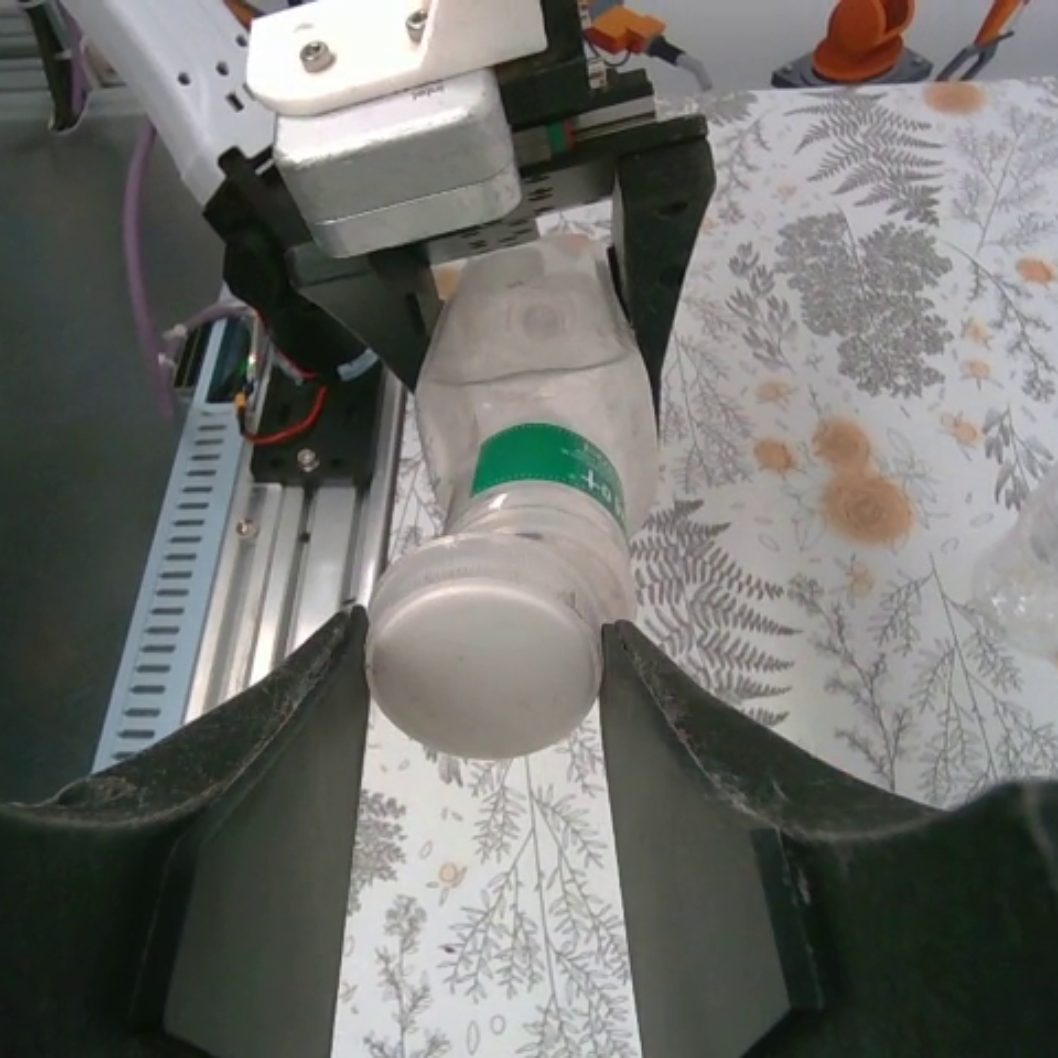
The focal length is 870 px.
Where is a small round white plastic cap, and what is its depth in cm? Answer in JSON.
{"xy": [483, 662], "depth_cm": 13.8}
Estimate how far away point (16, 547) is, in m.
0.49
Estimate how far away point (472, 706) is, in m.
0.14
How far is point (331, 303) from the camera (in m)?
0.22
